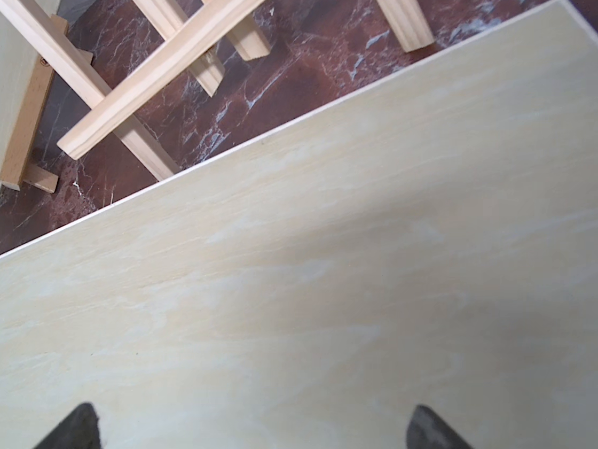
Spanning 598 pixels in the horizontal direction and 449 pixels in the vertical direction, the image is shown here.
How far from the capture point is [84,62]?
203 millimetres

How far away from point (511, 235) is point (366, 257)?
55 mm

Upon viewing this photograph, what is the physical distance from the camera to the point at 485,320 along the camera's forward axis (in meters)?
0.148

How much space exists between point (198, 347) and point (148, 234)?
80 millimetres

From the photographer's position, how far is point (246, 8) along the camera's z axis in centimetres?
16.3

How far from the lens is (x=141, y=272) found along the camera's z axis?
21.5 centimetres

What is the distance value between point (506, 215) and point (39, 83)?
44.1cm

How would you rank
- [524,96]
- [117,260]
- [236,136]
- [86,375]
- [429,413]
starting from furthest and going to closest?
[236,136] → [117,260] → [86,375] → [524,96] → [429,413]

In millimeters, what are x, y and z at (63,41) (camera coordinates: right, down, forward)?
(-139, -101, 193)

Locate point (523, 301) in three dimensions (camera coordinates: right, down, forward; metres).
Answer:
(0.081, 0.026, 0.146)

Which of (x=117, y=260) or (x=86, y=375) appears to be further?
(x=117, y=260)

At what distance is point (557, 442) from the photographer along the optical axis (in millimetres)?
131

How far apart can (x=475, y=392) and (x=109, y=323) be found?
192 mm

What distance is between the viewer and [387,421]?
0.148 m

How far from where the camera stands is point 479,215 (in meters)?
0.161

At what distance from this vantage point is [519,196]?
15.8cm

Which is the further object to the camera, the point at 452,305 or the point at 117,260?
the point at 117,260

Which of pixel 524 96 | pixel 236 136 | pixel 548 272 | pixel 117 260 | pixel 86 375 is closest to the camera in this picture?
pixel 548 272

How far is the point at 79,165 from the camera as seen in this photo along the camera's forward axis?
0.369m

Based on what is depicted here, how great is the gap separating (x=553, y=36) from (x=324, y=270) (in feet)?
0.458

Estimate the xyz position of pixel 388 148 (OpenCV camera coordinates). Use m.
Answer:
(0.043, -0.035, 0.185)

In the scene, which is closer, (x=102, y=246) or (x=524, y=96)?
(x=524, y=96)

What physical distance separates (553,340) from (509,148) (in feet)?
0.237
